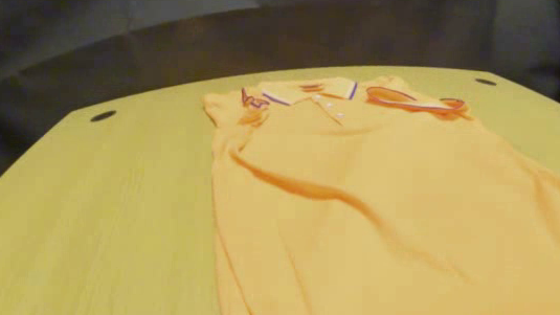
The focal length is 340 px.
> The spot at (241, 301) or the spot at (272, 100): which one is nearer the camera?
the spot at (241, 301)
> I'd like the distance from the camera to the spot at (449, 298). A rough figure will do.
~154 millimeters
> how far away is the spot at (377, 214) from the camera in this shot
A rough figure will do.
~231 millimeters
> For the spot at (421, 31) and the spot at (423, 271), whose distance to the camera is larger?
the spot at (421, 31)
